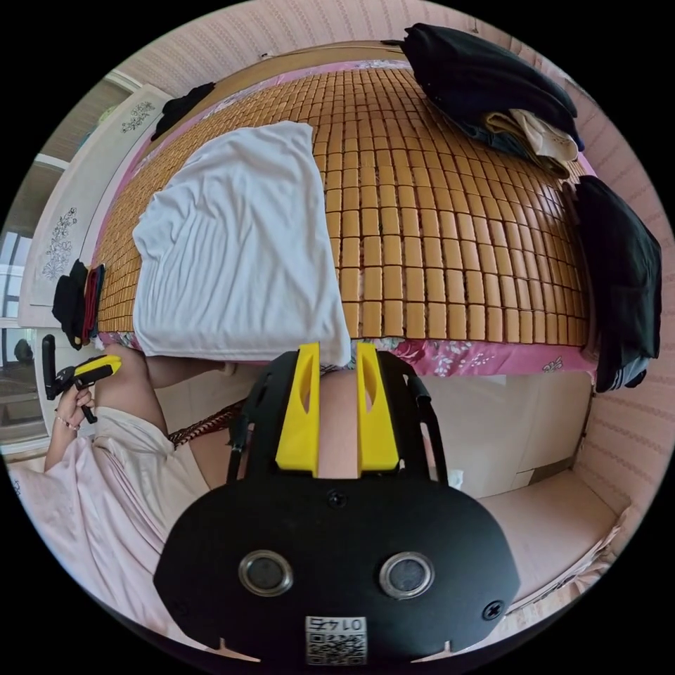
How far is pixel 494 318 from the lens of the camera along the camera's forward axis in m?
0.193

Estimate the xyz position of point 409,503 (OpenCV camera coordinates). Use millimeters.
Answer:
(20, 44, 41)

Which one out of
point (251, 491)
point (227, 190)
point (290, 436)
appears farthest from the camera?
point (227, 190)

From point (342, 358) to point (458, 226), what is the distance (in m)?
0.230

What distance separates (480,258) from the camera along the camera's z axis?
19.8cm

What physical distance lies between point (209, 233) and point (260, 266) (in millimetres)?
152

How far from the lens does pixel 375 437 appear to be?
0.214 ft

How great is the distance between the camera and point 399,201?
0.217 metres

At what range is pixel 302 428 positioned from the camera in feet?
0.226

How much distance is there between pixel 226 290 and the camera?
248mm

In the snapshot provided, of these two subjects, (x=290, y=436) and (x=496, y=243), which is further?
(x=496, y=243)

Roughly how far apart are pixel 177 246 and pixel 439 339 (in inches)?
18.96

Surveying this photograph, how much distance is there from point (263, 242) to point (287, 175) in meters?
0.124

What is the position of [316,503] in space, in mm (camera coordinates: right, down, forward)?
(-6, 43, 42)

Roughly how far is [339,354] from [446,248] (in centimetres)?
18.7

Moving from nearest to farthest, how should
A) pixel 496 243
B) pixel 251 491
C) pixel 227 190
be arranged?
pixel 251 491 < pixel 496 243 < pixel 227 190

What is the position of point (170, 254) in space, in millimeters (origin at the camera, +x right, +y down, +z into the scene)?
(-337, -180, 283)

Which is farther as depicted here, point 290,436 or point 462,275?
point 462,275

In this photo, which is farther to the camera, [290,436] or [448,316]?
[448,316]

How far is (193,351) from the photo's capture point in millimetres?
268

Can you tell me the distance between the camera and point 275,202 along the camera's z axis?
9.35 inches

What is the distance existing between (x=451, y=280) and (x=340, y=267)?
137 mm

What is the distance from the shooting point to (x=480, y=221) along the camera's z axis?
19.4cm
